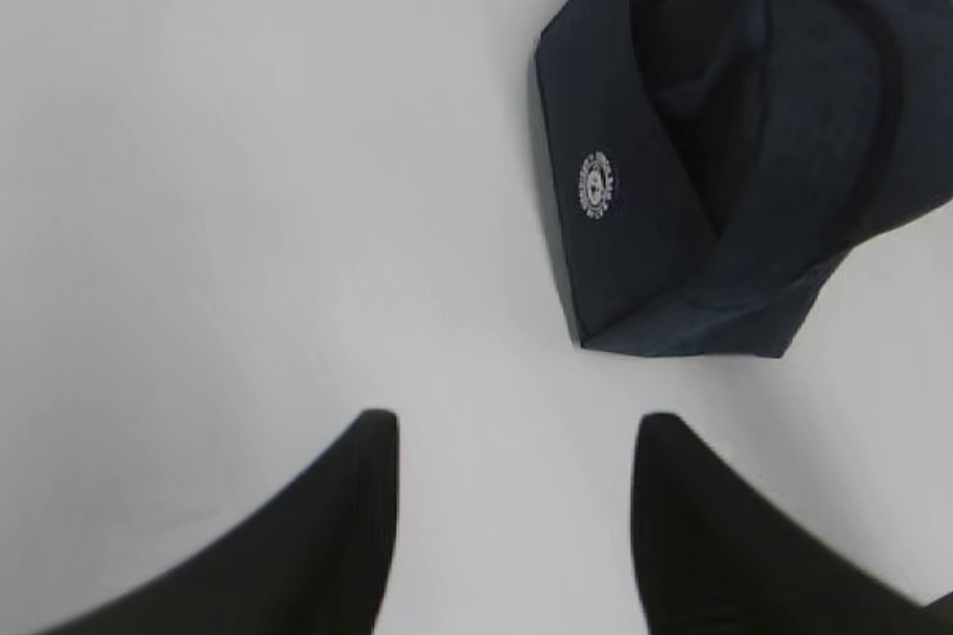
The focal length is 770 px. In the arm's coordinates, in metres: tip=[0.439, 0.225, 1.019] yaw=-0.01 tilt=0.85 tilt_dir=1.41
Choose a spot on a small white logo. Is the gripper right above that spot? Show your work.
Small white logo: pixel (596, 184)
Going straight down, the gripper lands at: (415, 573)
Gap right in the picture ≈ 0.076 m
Gap up in the picture ≈ 0.174 m
Picture right, in the arm's axes = (cos(yaw), sin(yaw)) = (cos(-0.01), sin(-0.01)) = (1.000, -0.010)
Picture up, in the arm's axes = (-sin(yaw), cos(yaw)) = (0.010, 1.000)
Move = gap right × picture right + gap up × picture up = 0.076 × (1.000, -0.010) + 0.174 × (0.010, 1.000) = (0.078, 0.173) m
New position = tip + move = (0.439, 0.225) + (0.078, 0.173) = (0.517, 0.398) m
Length of the move = √(0.078² + 0.173²) = 0.190 m
Lined up (within 0.02 m)? 0.190 ≥ 0.02, so no
